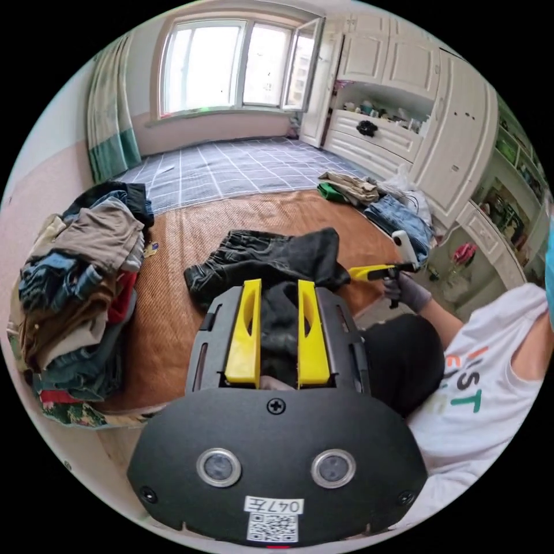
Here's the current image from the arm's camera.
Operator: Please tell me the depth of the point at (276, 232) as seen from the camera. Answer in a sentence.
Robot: I'd say 4.1 feet.
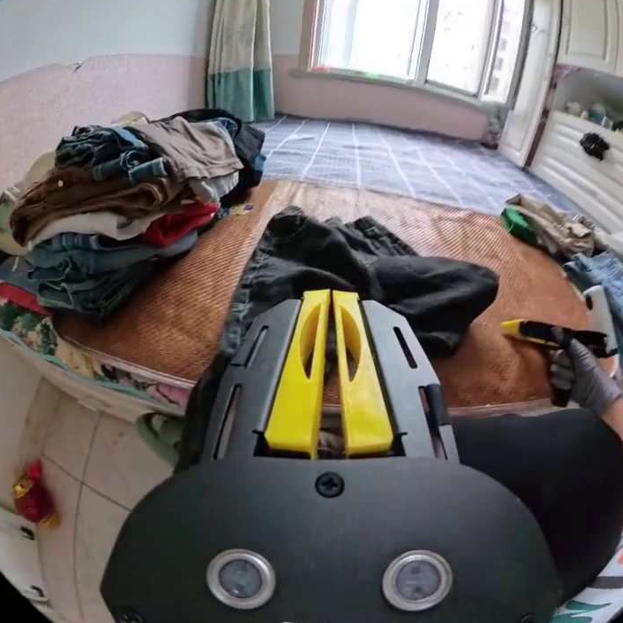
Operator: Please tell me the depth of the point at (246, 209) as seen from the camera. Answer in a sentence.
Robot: I'd say 4.3 feet.
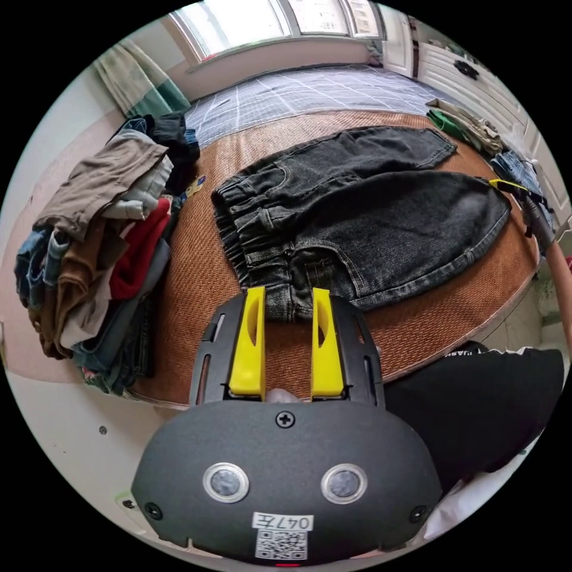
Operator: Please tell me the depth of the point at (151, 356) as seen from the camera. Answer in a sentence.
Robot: I'd say 1.6 feet.
